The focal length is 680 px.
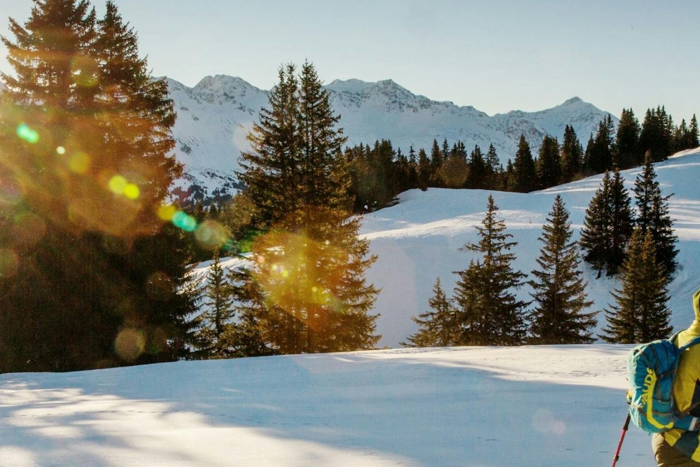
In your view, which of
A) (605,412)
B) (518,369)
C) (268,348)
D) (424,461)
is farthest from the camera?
(268,348)

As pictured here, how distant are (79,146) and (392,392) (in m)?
14.7

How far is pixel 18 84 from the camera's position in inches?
887

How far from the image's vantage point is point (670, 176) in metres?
73.1

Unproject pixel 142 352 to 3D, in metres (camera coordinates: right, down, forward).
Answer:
(-6.55, 3.86, 21.86)

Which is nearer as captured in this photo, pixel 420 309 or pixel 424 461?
pixel 424 461

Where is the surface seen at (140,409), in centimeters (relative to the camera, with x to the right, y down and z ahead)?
(-321, 273, 1042)

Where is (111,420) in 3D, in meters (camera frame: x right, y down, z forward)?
(-3.31, 2.63, 9.48)

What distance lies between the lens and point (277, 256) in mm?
26526

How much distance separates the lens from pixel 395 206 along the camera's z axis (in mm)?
72942

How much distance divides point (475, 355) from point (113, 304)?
11.7 m

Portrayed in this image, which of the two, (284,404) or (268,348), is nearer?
(284,404)

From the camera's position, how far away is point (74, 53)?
22.9m

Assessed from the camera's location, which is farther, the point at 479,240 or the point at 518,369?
the point at 479,240

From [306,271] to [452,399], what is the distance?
51.6ft

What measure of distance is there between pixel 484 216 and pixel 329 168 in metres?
32.9

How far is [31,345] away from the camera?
70.1ft

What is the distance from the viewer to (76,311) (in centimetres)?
2152

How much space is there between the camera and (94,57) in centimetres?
2300

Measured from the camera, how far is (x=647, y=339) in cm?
3531

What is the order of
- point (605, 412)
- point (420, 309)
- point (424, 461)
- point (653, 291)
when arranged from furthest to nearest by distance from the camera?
point (420, 309), point (653, 291), point (605, 412), point (424, 461)

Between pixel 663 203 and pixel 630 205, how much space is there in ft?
13.4

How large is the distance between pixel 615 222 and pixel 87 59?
3918 cm
